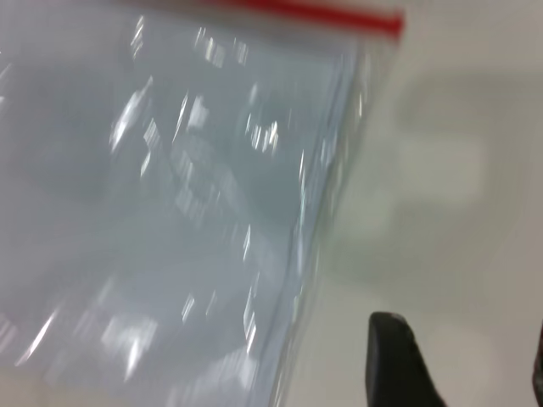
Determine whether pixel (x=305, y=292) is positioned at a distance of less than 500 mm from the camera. Yep
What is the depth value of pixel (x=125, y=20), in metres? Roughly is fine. 0.24 m
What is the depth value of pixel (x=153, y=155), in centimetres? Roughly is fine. 25 cm
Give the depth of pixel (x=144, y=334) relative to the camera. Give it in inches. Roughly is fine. 11 in
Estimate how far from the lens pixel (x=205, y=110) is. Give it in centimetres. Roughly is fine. 24 cm
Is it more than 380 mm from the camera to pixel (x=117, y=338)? Nope
